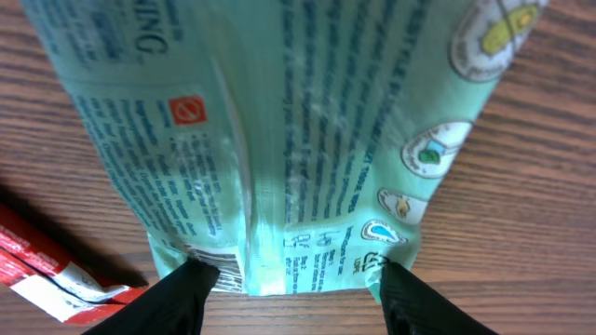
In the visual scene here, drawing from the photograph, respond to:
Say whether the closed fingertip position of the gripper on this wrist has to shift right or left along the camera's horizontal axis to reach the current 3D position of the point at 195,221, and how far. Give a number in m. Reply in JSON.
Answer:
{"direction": "left", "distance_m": 0.025}

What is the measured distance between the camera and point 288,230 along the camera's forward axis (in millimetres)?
77

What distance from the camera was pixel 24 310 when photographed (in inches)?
5.18

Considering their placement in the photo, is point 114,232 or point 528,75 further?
point 114,232

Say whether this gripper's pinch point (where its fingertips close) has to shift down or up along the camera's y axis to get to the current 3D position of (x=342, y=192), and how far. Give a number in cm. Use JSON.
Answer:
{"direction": "up", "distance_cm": 2.9}

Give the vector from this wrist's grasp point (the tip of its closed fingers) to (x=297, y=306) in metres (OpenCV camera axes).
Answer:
(0.001, 0.028, 0.039)

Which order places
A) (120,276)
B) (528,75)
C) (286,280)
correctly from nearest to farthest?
(528,75)
(286,280)
(120,276)

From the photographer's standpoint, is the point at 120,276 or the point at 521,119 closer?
the point at 521,119

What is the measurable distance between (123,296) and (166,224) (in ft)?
0.208

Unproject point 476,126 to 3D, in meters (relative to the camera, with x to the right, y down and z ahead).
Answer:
(0.048, -0.011, 0.080)

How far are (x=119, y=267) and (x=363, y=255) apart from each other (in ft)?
0.299

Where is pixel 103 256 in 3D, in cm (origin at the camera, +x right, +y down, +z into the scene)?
(-7.0, 3.3, 11.0)

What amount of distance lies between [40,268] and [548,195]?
0.164m

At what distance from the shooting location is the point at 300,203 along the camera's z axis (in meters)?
0.072

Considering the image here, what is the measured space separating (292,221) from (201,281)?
3.8 centimetres

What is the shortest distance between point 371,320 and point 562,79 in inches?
4.76

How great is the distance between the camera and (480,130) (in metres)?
0.081

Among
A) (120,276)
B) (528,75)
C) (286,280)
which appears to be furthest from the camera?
(120,276)

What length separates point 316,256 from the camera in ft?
0.279

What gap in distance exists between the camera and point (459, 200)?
96mm

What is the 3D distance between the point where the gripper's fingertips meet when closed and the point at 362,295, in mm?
50

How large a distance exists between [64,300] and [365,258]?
0.350ft

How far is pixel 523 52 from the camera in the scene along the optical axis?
0.068 metres

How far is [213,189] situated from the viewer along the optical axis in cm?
6.9

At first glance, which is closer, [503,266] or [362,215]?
[362,215]

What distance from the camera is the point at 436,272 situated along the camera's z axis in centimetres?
12.0

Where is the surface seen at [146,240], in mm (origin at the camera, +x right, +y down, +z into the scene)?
(-52, 26, 105)
